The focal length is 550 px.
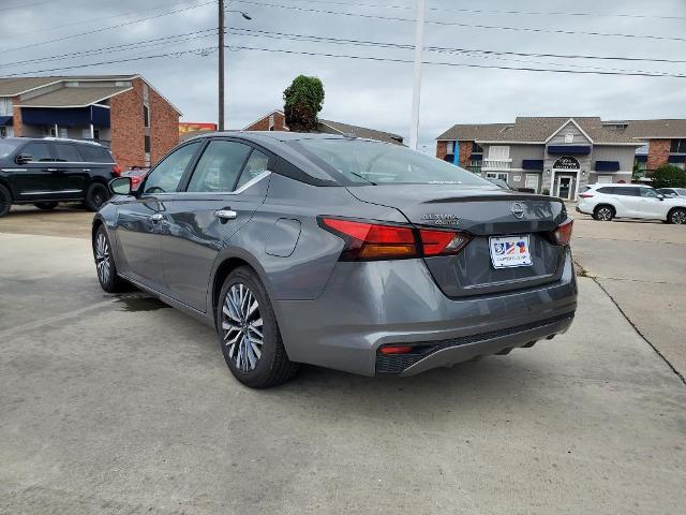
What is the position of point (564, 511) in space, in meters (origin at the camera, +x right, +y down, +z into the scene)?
(0.86, 0.98, 2.14)

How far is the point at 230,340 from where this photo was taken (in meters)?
3.28

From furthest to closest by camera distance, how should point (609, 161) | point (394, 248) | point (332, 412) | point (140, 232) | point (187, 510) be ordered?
point (609, 161), point (140, 232), point (332, 412), point (394, 248), point (187, 510)

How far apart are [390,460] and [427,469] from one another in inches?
6.6

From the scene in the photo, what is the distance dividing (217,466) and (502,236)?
1722mm

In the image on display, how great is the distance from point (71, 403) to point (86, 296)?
2599 millimetres

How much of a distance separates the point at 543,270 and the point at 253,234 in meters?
1.60

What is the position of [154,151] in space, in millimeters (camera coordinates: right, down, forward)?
(-16315, -9157, 47844)

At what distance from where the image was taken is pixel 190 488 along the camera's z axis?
2230 mm

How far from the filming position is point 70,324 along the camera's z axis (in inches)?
172

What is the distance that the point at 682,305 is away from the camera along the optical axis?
5.61 metres

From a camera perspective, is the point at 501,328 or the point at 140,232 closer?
the point at 501,328

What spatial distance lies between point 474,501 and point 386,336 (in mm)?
755

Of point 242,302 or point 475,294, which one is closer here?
point 475,294

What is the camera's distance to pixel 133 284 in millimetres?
5055

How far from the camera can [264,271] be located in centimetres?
290

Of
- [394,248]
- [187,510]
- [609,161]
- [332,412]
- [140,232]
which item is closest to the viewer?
[187,510]

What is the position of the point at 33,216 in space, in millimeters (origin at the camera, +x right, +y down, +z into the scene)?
(-7222, -964, 12883)

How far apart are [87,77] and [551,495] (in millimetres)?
51071

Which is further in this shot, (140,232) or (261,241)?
(140,232)

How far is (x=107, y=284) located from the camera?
212 inches

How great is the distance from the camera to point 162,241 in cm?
407

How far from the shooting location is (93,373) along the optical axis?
3373 mm
